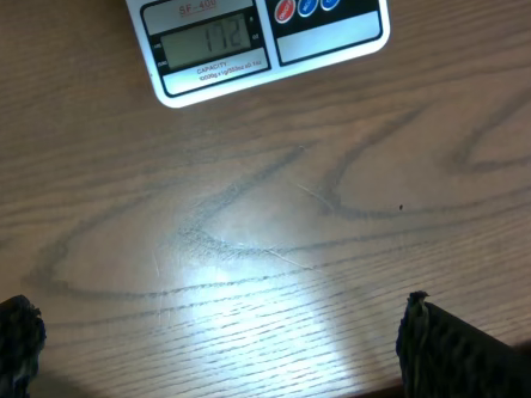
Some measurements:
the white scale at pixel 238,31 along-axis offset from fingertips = 181 mm.
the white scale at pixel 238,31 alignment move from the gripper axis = Right by 9 mm / up by 54 mm.
